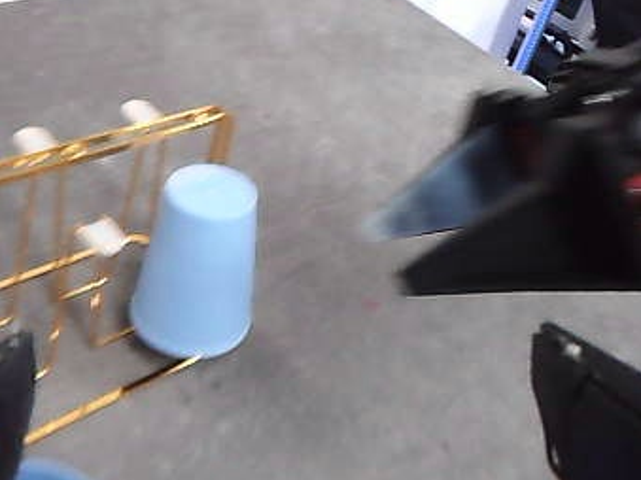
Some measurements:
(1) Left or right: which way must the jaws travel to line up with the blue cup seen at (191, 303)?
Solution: left
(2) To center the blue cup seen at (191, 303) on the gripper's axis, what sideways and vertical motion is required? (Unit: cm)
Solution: 6.0 cm left, then 19.4 cm down
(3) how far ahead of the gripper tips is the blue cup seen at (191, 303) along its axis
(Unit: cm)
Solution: 37.5 cm
